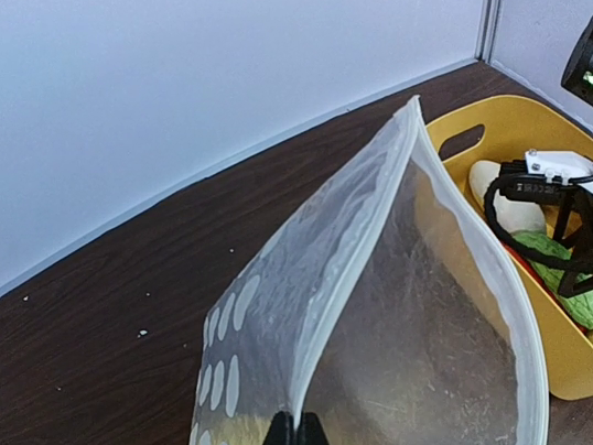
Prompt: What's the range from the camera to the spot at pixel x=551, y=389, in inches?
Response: 10.2 inches

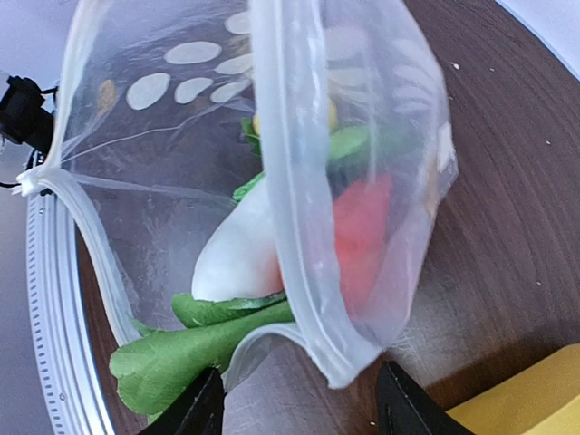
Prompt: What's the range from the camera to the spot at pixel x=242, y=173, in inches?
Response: 11.5 inches

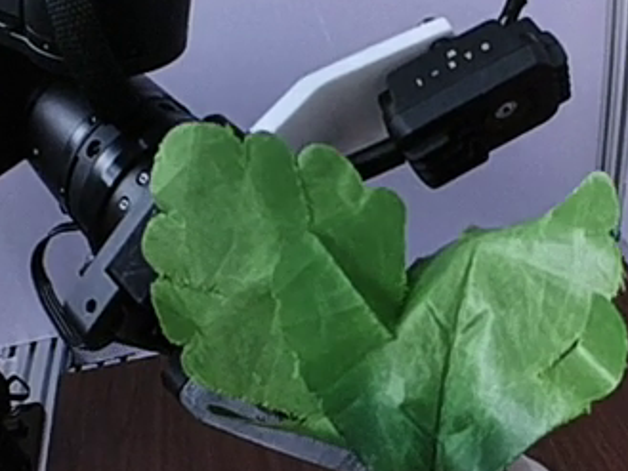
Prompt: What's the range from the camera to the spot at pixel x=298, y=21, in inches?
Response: 24.7 inches

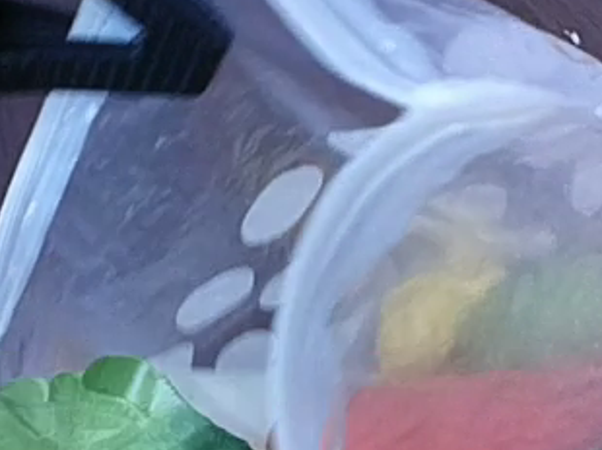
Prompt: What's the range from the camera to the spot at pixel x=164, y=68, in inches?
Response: 4.8 inches

